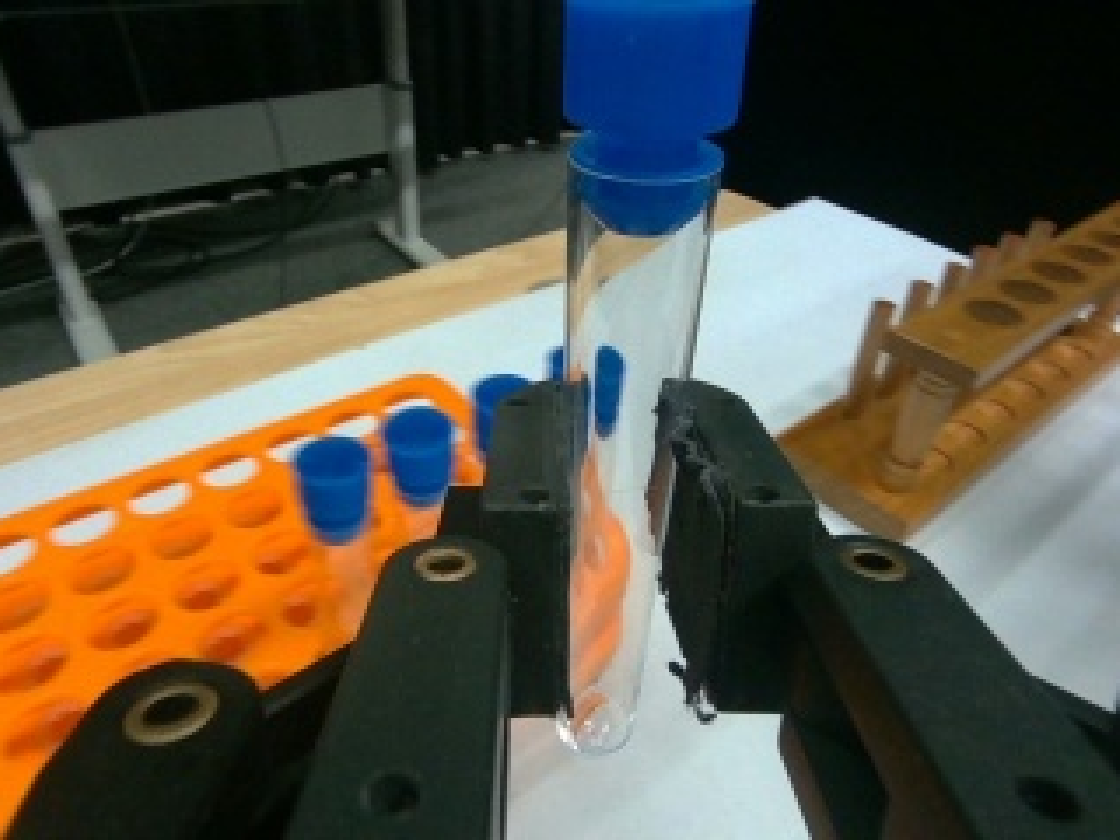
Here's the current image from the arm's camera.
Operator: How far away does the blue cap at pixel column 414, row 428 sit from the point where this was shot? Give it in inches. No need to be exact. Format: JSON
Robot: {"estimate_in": 7}
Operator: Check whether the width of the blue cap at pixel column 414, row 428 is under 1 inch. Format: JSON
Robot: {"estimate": true}
